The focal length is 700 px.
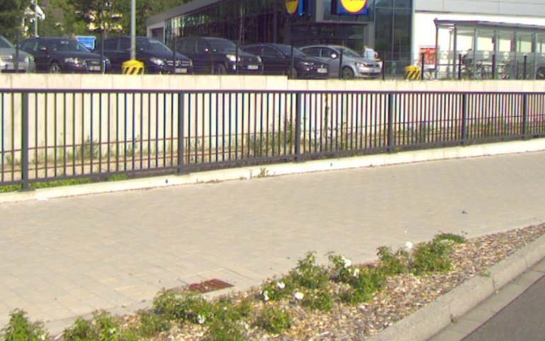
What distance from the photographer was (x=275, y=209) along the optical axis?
333 inches

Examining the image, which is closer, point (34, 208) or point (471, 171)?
point (34, 208)

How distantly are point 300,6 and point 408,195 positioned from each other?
32880mm

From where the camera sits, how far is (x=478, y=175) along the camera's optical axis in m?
12.0

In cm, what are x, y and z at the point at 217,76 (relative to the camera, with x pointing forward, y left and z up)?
(2157, 172, 281)

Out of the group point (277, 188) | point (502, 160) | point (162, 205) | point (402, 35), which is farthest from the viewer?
point (402, 35)

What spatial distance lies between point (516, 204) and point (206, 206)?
4.05 meters

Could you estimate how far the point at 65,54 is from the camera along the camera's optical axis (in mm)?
17824

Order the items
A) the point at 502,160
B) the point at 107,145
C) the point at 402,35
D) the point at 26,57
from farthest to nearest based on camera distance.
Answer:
1. the point at 402,35
2. the point at 107,145
3. the point at 26,57
4. the point at 502,160

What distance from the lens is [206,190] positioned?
9.39m

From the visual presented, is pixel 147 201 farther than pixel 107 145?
No

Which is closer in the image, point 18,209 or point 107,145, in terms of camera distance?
point 18,209

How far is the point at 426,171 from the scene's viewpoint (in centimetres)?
1228

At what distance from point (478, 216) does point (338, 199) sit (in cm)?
166

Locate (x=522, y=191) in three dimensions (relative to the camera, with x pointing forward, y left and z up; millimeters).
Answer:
(10663, -3483, -253)

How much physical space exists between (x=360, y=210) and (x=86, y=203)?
3.24 m

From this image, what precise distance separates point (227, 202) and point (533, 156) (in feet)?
28.7

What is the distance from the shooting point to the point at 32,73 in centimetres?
1708

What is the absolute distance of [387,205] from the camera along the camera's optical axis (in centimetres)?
911

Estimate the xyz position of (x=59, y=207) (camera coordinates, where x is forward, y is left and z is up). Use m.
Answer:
(7.84, 2.43, -0.42)

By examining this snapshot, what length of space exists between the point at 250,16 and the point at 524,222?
1660 inches

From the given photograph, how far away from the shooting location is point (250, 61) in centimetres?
2259

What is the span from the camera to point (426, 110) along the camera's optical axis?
96.6ft
